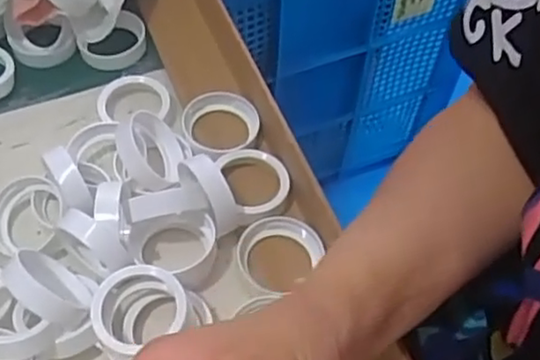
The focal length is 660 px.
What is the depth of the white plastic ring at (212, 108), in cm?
46.8
